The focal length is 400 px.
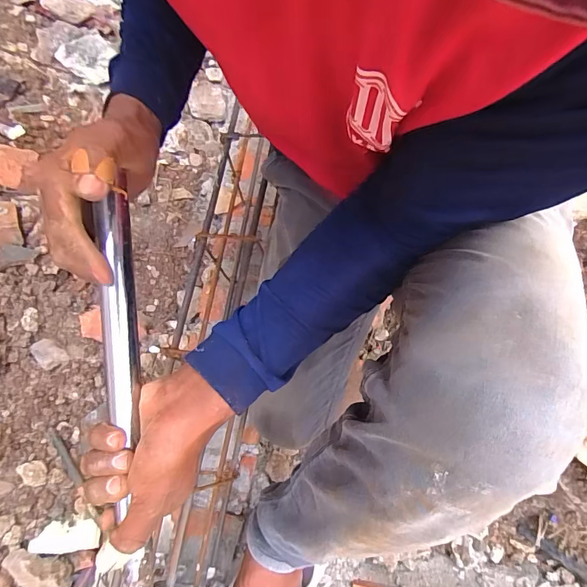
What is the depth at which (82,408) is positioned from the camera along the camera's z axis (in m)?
0.66

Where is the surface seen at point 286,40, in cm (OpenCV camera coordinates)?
(-0.3, -14.3, 24.8)

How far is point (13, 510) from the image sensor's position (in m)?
0.59

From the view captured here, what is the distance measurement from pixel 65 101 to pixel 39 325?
50.0 centimetres

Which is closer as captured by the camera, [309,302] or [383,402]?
[383,402]

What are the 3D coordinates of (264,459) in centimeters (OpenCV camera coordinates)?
(-4.9, 29.7, 68.7)

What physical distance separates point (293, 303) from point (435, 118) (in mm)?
181

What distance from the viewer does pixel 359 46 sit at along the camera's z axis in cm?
20.9

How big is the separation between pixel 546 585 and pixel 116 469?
72.6 centimetres

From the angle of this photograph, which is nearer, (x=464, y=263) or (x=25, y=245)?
(x=464, y=263)

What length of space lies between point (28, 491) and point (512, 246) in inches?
28.51

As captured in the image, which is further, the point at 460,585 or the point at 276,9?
the point at 460,585

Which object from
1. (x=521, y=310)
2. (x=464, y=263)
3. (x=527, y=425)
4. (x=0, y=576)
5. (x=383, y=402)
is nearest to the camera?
(x=527, y=425)

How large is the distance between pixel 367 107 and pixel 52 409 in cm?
65.6

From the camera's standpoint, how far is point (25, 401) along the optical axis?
636mm

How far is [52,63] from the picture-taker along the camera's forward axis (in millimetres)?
925

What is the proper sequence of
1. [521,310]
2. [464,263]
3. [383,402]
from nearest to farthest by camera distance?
[521,310], [383,402], [464,263]

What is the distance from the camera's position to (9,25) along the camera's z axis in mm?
946

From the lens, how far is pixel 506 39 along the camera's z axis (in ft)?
0.50

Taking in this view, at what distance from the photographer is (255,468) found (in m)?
0.67

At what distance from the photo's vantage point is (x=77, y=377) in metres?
0.67

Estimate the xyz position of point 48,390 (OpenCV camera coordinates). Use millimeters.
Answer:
(-384, 159, 652)

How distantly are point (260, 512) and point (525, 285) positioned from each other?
1.322 feet
